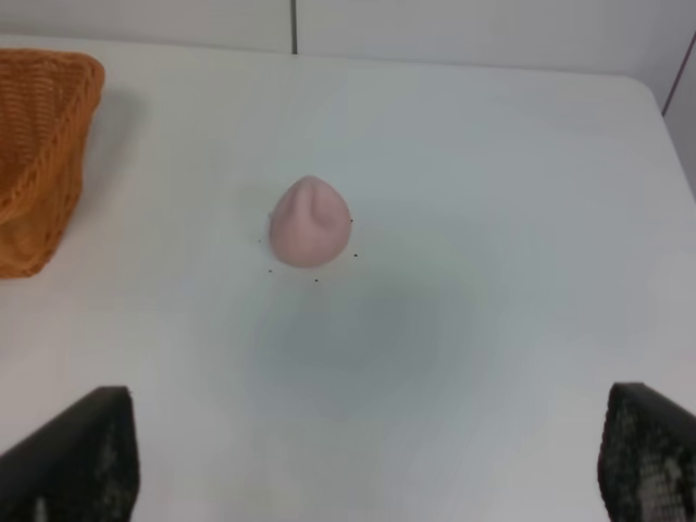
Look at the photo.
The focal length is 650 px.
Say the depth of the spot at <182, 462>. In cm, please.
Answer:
Around 39.1 cm.
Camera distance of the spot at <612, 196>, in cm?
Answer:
Close to 52.8 cm.
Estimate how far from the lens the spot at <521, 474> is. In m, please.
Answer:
It's roughly 0.377 m from the lens.
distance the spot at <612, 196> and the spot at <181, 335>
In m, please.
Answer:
Somewhere around 0.351 m.
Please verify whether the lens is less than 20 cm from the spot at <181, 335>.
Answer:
Nope
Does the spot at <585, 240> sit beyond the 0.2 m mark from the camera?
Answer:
Yep
